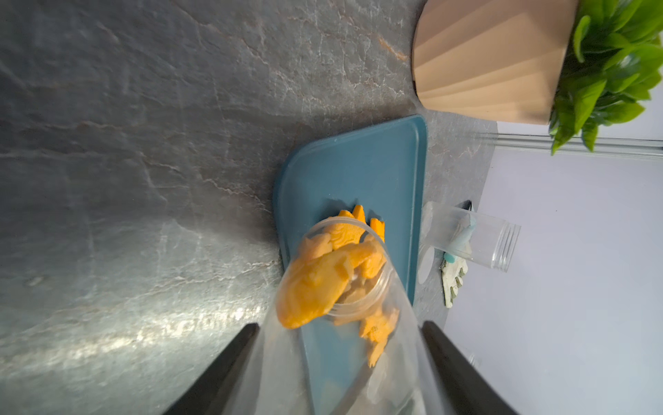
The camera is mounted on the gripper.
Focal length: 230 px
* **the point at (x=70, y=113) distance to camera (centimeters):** 8.1
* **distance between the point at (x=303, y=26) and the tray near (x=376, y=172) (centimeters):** 13.2
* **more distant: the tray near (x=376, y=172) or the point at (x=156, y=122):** tray near (x=376, y=172)
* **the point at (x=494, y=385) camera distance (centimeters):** 71.5
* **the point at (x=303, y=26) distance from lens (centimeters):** 14.1
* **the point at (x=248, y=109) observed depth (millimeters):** 127
